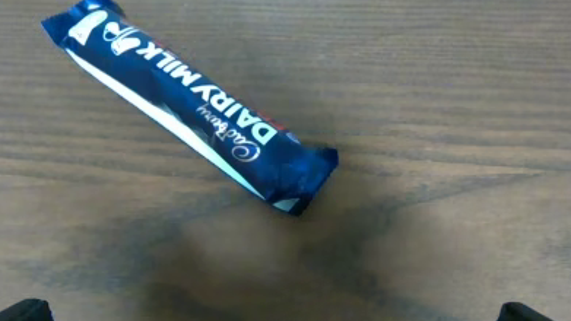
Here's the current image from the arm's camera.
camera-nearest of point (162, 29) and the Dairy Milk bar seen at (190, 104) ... Dairy Milk bar seen at (190, 104)
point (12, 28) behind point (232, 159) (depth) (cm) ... 4.4
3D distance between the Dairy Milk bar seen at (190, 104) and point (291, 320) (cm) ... 9.7
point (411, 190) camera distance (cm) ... 21.2
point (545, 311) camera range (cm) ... 19.2
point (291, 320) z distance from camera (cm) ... 18.8
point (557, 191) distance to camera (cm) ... 21.4
